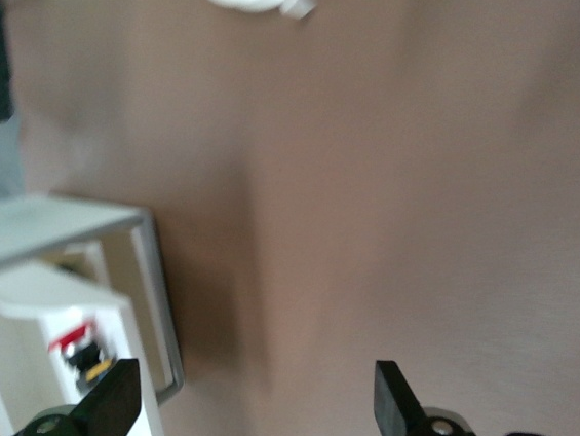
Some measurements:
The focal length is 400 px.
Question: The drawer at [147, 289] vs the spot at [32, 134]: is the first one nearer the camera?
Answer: yes

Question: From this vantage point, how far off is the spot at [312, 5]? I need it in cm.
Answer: 30.2

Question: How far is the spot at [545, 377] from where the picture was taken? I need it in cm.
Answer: 26.7

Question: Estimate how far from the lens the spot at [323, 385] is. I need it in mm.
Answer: 403

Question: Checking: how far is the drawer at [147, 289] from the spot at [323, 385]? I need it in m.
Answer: 0.272

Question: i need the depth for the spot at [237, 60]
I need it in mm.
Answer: 361

